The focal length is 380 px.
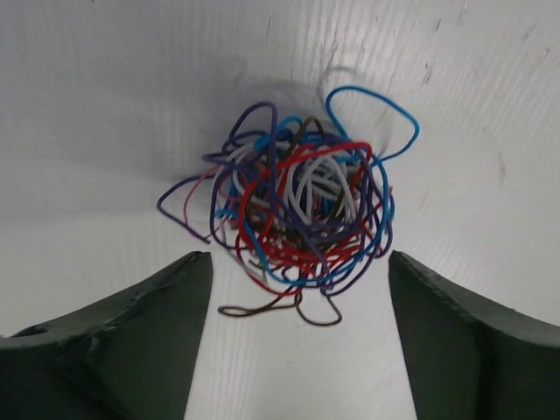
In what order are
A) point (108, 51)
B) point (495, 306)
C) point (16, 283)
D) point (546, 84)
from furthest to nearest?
point (16, 283) → point (546, 84) → point (108, 51) → point (495, 306)

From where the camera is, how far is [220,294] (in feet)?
0.810

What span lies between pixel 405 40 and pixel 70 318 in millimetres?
168

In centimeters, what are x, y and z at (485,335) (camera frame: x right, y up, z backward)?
(3.9, -2.4, -6.8)

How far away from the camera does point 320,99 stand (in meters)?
0.181

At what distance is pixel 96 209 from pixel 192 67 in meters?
0.089

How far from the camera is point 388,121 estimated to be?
19.0 centimetres

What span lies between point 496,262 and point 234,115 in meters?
0.214

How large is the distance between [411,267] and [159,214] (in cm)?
13.9

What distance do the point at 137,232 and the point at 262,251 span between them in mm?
72

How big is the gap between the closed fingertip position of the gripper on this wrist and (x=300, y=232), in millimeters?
32

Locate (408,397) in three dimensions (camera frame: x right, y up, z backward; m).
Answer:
(0.133, -0.194, -0.376)

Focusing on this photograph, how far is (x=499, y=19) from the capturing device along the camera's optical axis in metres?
0.169

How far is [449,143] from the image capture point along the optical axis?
0.659 feet

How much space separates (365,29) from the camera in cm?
16.5

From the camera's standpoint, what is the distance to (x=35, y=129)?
0.173 meters

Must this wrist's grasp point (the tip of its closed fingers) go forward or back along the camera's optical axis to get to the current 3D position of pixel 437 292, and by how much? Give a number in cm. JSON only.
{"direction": "back", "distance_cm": 5.5}

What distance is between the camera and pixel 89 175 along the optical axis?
18.7 cm

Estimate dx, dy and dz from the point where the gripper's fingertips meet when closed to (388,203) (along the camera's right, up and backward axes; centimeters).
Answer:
(5.0, 2.3, -5.1)

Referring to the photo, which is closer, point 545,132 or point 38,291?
point 545,132

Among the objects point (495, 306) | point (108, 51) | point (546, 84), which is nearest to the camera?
point (495, 306)

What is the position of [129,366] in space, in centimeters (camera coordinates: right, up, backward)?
(-3.2, -3.3, -8.1)

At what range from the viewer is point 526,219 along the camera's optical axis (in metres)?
0.240

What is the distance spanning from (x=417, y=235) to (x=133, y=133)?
0.175m

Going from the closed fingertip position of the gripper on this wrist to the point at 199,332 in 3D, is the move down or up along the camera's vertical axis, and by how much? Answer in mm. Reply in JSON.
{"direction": "down", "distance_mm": 24}

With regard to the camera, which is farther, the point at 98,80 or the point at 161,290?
the point at 98,80
